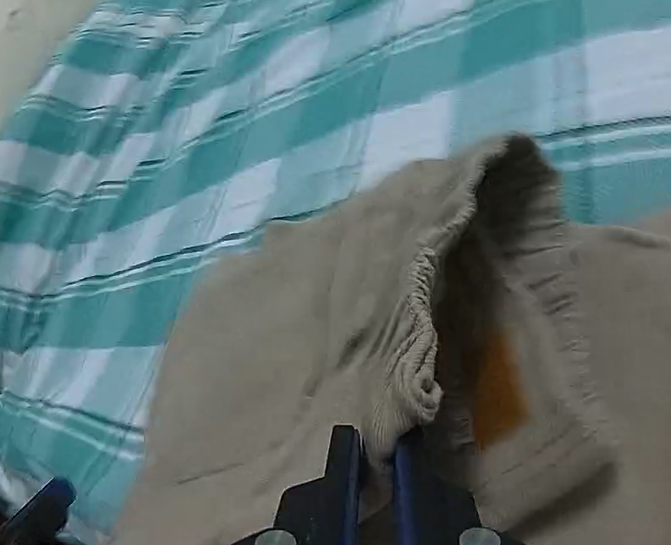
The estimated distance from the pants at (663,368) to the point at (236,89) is 56.0 cm.
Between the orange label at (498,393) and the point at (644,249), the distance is 8.4 cm.
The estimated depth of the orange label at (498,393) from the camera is 15.6 cm.
